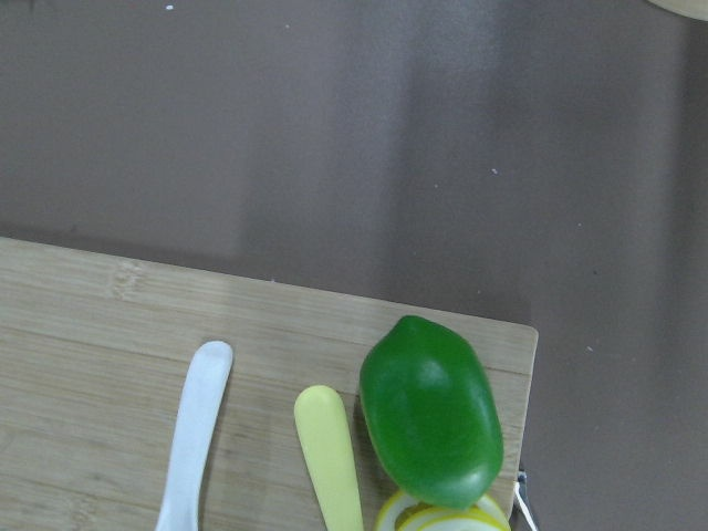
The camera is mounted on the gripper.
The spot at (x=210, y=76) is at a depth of 255 millimetres.
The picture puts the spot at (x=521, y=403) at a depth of 217 millimetres.
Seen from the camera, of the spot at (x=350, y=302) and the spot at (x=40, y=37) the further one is the spot at (x=40, y=37).
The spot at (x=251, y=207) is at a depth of 249 millimetres.
